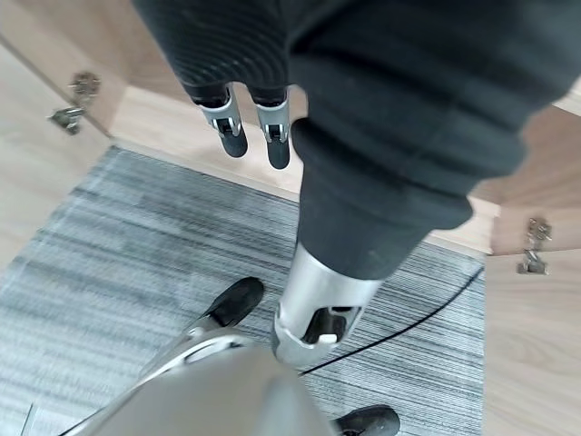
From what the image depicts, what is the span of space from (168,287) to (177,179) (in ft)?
0.760

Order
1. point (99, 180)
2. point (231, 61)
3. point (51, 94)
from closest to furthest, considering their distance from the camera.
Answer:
1. point (231, 61)
2. point (51, 94)
3. point (99, 180)

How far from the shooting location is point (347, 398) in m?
0.599

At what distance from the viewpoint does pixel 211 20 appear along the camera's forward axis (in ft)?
0.233

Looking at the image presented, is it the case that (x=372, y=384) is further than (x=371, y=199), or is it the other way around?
(x=372, y=384)

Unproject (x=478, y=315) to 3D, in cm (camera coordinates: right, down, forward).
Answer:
(42.1, 18.8, 65.6)

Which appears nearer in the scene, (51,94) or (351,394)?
(51,94)

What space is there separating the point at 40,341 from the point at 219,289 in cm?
34.5

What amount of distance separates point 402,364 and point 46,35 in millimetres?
825

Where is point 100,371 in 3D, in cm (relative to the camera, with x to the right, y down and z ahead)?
(-38.0, 26.5, 54.8)

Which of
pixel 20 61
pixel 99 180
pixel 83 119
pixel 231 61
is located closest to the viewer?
pixel 231 61

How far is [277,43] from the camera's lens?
70 mm

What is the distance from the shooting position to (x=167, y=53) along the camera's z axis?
8.3 centimetres

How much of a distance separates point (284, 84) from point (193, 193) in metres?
0.568

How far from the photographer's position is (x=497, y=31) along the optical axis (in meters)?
0.041

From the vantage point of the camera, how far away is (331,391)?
1.957ft

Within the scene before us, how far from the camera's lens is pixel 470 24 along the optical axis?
41 millimetres

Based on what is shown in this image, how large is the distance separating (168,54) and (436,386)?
29.43 inches

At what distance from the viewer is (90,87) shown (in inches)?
18.58

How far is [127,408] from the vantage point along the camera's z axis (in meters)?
0.187

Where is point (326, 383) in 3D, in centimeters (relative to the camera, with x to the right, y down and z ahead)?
(6.2, 31.5, 59.8)

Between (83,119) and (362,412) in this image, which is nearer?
(83,119)

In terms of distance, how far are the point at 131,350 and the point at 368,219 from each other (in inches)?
25.36
